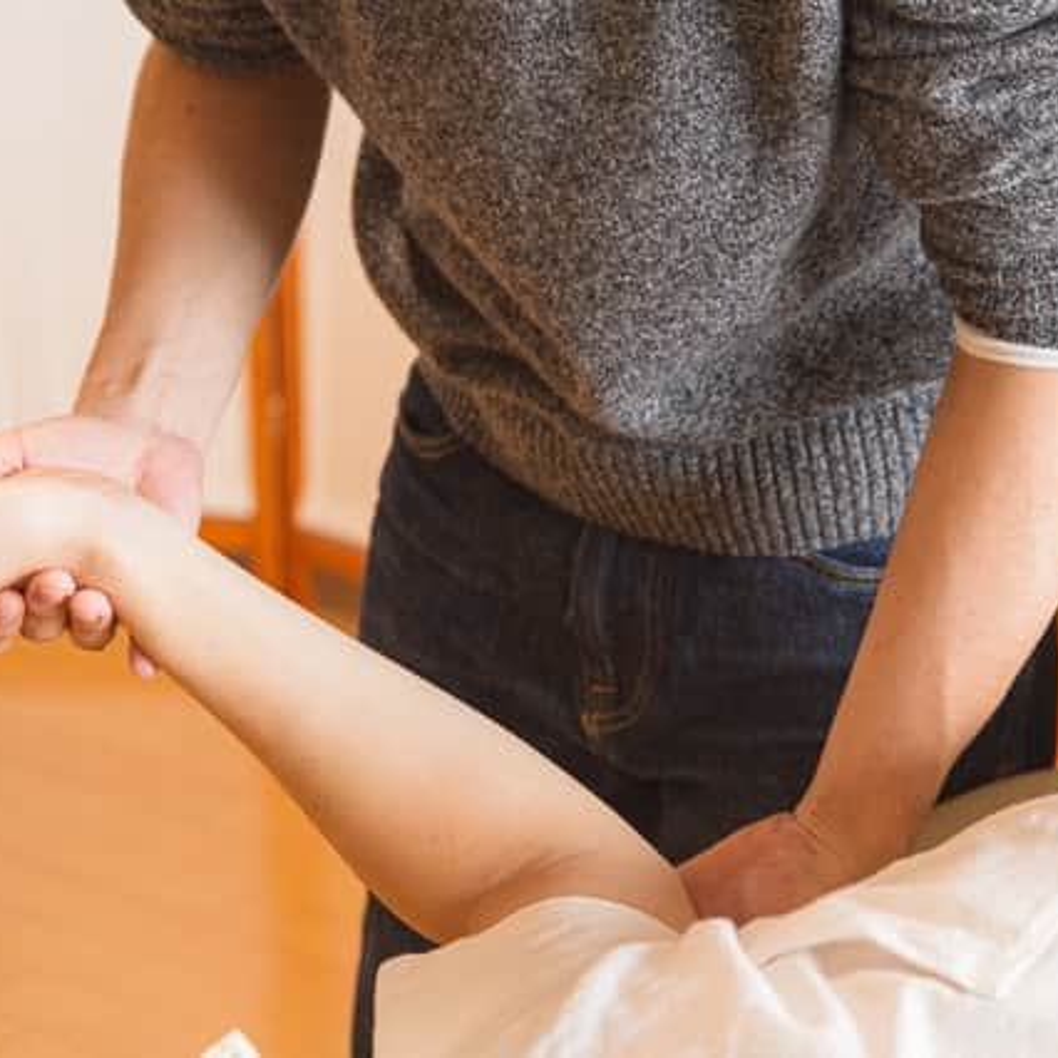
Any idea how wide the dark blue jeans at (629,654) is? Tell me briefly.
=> 0.40 meters or so.
